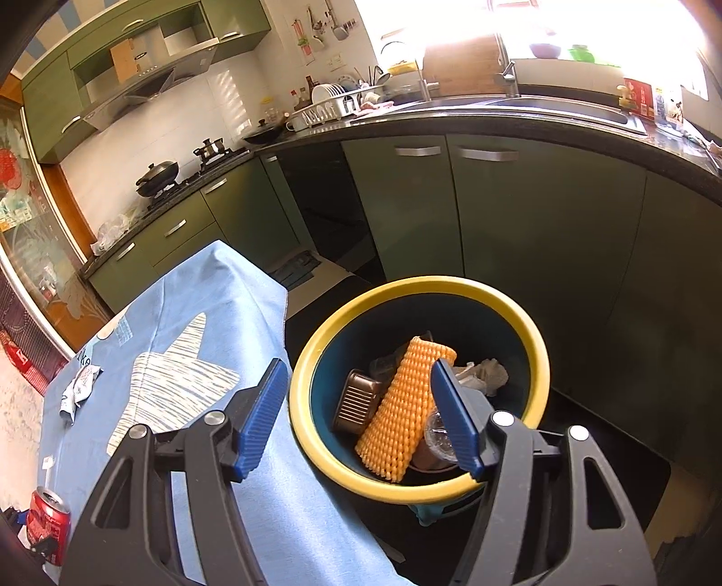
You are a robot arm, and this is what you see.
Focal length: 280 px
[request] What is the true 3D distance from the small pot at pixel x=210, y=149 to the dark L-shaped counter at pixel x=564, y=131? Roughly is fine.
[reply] About 176 centimetres.
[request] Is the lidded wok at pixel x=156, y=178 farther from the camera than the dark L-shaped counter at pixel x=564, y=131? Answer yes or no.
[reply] Yes.
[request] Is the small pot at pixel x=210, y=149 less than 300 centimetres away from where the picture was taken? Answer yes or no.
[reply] Yes.
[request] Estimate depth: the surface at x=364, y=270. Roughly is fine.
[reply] About 123 centimetres.
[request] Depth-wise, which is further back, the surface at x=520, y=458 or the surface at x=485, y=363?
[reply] The surface at x=485, y=363.
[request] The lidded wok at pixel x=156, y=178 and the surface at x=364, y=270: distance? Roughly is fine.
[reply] About 132 centimetres.
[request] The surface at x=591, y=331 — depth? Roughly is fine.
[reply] About 43 centimetres.
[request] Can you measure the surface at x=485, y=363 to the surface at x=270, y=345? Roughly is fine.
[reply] About 23 centimetres.
